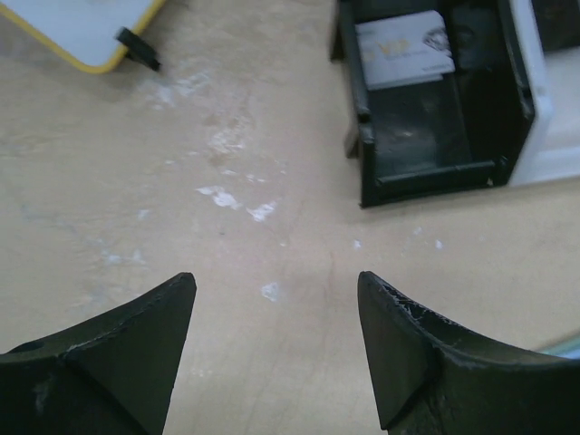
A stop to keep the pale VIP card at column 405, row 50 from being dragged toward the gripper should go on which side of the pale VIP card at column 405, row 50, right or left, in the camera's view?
left
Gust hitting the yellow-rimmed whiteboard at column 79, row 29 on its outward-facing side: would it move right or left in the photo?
right
